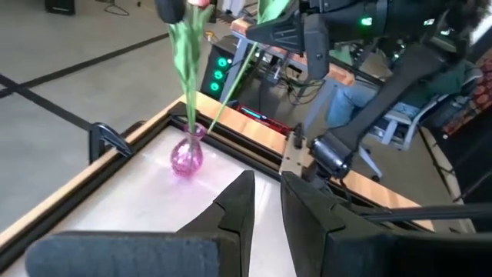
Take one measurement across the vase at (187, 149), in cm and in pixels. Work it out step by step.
Physical span: about 5.3 cm
Edges: (173, 148), (201, 151)
Span in pixels = sqrt((201 - 173)^2 + (151 - 148)^2) = 28 px
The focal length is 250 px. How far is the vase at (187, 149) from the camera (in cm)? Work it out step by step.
Distance from the camera = focal length * physical span / span in pixels = 250 * 5.3 / 28 = 47.3 cm
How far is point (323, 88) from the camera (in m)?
1.500
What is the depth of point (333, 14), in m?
0.263
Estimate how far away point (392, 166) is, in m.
2.535
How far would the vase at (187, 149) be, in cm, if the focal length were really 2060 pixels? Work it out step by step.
Distance from the camera = focal length * physical span / span in pixels = 2060 * 5.3 / 28 = 389.9 cm
